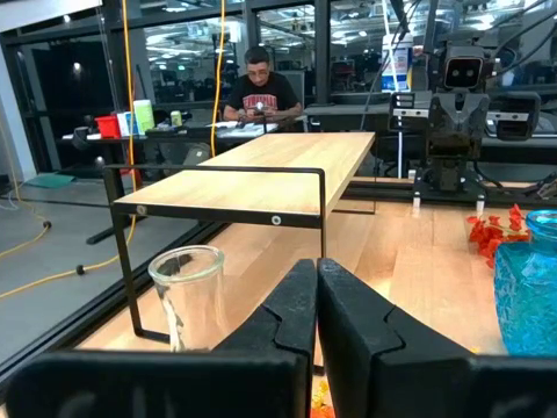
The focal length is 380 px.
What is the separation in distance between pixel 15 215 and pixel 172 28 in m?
2.278

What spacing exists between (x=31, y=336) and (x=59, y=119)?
2.960 meters

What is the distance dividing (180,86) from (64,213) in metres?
1.604

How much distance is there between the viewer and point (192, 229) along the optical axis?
64.6 centimetres

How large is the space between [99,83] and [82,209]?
1.269m

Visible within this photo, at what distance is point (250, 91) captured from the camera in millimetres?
2713

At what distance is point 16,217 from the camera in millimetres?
3343

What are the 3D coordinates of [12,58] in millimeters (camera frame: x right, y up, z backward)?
(-2788, 1573, -3835)

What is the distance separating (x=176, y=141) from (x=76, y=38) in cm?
232.4

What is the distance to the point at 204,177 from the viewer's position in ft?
1.362

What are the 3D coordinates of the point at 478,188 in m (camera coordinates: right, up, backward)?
(0.367, 0.037, -0.695)

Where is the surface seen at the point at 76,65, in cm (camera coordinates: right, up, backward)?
(-202.4, 143.1, -368.6)

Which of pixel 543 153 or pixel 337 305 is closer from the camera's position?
pixel 337 305

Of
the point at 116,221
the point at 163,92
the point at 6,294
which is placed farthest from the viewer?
the point at 163,92

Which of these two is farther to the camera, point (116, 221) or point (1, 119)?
point (1, 119)

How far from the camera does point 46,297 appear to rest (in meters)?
2.035

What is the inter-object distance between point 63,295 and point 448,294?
2.177 metres

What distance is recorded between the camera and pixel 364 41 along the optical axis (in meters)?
2.605

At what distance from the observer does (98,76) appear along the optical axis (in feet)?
11.969

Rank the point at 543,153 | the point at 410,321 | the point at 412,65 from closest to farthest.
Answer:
1. the point at 410,321
2. the point at 543,153
3. the point at 412,65

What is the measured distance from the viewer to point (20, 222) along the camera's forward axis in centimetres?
320.6

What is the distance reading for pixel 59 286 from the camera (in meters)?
2.155

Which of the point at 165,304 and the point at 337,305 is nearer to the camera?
the point at 337,305
